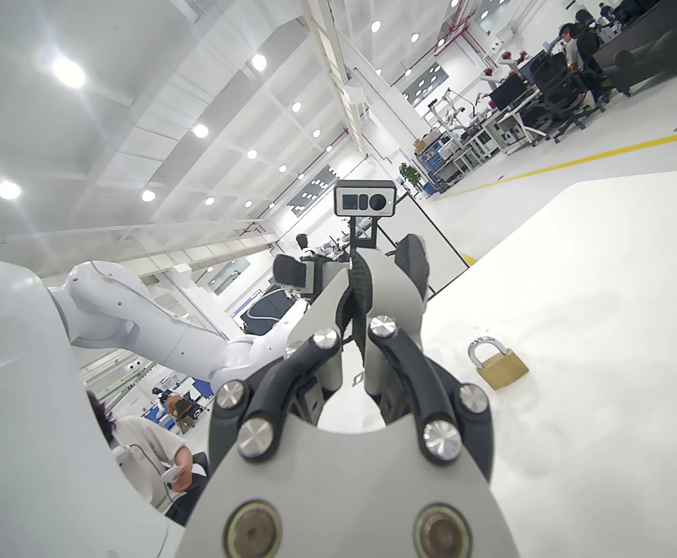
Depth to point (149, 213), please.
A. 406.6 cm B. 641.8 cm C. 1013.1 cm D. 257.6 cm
A
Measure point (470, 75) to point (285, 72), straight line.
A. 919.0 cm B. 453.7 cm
B
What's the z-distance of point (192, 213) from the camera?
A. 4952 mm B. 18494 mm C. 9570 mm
A
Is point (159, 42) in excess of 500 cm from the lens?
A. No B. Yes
A
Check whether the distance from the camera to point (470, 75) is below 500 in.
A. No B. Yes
B
